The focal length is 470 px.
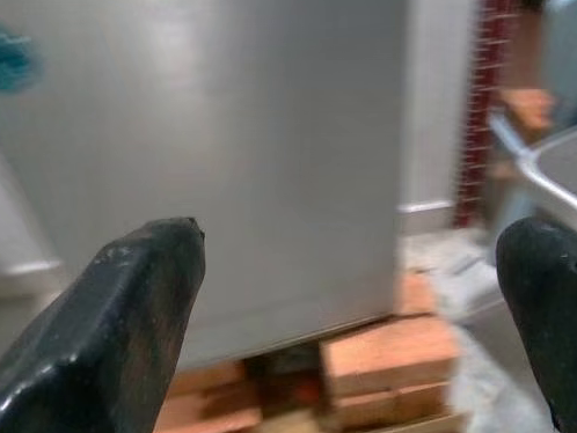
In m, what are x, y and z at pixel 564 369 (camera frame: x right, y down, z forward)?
(0.045, 0.025, 0.074)

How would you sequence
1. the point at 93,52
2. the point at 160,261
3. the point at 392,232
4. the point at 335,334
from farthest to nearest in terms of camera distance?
1. the point at 335,334
2. the point at 392,232
3. the point at 93,52
4. the point at 160,261

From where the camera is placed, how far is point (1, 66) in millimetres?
447

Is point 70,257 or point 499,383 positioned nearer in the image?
point 70,257

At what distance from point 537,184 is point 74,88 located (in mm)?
673

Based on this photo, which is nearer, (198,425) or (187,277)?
(187,277)

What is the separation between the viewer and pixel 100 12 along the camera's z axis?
1.424 feet

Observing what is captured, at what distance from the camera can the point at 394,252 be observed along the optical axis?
732 millimetres

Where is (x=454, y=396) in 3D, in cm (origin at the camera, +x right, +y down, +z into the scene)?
(32.7, 35.5, 90.5)

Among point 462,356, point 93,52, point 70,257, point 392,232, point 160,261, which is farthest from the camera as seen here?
point 462,356

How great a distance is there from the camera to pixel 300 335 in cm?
78.2

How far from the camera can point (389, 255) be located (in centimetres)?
73.2

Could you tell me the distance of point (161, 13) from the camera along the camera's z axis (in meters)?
0.445

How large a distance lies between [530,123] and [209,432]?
902mm

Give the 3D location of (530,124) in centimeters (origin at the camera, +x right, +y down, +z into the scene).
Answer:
(52.6, -20.1, 99.2)

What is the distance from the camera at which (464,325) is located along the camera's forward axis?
1.024 meters

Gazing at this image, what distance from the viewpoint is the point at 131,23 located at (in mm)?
445

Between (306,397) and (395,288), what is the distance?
12.62 inches

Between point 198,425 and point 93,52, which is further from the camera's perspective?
point 198,425

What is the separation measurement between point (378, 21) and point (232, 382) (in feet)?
2.315

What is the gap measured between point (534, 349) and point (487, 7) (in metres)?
1.009

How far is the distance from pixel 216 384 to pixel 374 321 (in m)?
0.334

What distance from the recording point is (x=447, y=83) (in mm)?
1024
